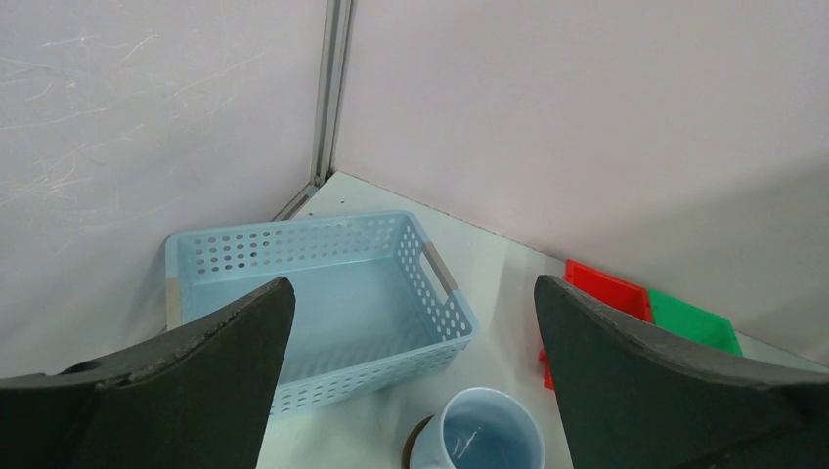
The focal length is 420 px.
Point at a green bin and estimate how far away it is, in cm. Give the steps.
Pixel: (680, 318)
Opposite edges: (651, 306), (737, 341)
Apparent size = sqrt((737 - 651)^2 + (341 - 306)^2) = 93 px
Real size: about 12.5 cm
Depth = focal length * real size / apparent size = 420 * 12.5 / 93 = 56.5 cm
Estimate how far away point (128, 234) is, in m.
0.398
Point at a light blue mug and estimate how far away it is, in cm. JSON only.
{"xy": [482, 434], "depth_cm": 41.5}
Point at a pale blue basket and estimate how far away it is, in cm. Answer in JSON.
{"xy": [384, 318], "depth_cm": 54.6}
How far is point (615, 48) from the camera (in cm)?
53.0
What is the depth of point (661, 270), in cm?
68.0
